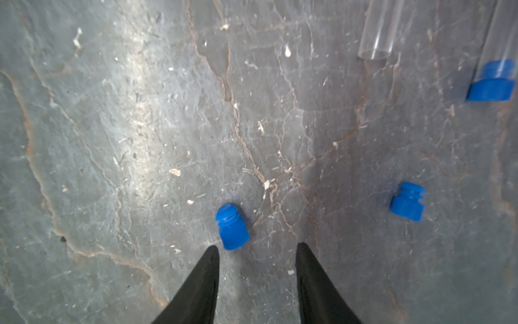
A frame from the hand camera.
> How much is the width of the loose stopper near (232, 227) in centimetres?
1.7 cm
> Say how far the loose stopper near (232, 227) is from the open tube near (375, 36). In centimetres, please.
12.9 cm
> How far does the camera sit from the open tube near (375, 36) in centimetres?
10.0 cm
